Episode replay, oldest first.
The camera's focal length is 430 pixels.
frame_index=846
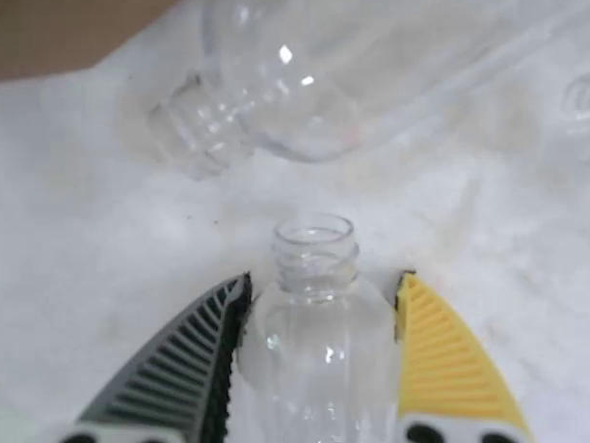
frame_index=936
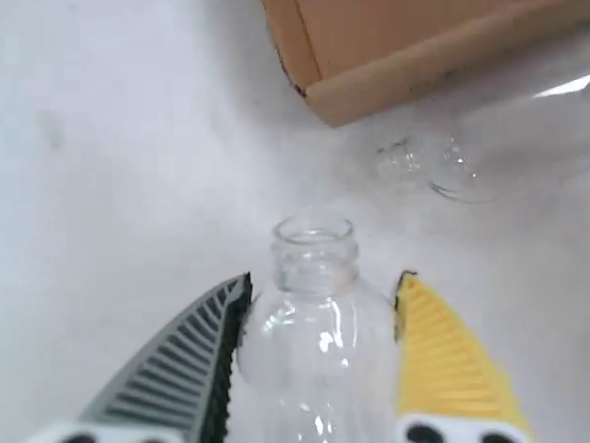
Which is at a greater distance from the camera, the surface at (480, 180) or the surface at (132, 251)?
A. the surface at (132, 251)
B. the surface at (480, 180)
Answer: A.
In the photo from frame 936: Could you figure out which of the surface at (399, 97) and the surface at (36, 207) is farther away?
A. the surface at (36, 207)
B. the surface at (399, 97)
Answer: A.
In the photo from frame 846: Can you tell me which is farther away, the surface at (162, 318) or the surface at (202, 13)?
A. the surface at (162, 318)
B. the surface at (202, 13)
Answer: A.
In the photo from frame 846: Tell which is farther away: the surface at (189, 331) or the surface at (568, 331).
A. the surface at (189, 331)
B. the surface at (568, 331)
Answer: B.
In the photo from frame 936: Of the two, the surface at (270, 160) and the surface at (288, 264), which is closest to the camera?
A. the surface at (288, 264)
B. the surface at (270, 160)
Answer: A.
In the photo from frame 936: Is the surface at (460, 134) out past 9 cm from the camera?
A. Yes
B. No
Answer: A.
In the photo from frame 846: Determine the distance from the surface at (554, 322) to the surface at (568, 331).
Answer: 0.6 cm.
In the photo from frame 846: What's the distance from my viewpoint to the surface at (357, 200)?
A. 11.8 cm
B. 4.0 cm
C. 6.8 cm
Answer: A.
